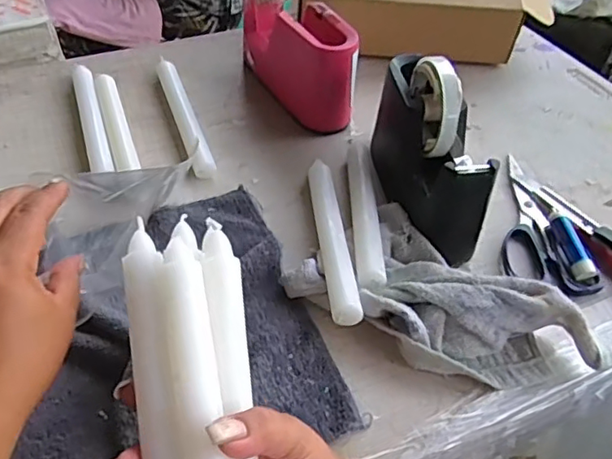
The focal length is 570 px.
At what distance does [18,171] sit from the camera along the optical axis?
1.801 ft

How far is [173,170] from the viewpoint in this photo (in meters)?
0.551

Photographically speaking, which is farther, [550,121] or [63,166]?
[550,121]

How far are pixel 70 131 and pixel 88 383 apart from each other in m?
0.300

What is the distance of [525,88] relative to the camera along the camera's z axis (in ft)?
2.372

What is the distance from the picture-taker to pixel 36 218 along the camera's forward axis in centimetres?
30.2

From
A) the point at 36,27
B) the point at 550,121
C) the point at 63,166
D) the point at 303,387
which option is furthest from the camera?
the point at 36,27

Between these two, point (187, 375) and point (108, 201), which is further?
point (108, 201)

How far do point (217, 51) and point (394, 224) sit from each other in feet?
1.226

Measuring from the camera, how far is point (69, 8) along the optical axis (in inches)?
41.29

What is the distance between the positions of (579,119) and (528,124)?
0.068 meters

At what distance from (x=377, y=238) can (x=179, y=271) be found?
0.734 feet

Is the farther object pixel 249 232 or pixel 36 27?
pixel 36 27

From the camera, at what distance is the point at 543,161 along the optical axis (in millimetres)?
614

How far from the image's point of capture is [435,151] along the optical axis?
1.636ft

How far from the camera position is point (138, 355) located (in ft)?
0.953

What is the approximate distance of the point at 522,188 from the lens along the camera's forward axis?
57.7 centimetres

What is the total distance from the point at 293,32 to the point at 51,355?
0.414 metres

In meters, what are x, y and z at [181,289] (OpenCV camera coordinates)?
(-0.065, 0.031, 0.298)

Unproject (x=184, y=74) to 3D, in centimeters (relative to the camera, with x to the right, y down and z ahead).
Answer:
(-14.8, -18.8, 68.7)

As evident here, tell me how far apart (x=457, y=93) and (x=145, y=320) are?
321 mm

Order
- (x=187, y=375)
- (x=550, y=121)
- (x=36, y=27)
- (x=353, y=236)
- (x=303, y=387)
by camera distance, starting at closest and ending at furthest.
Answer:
1. (x=187, y=375)
2. (x=303, y=387)
3. (x=353, y=236)
4. (x=550, y=121)
5. (x=36, y=27)

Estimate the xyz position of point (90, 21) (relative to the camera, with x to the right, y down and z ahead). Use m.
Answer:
(-0.411, -0.396, 1.068)
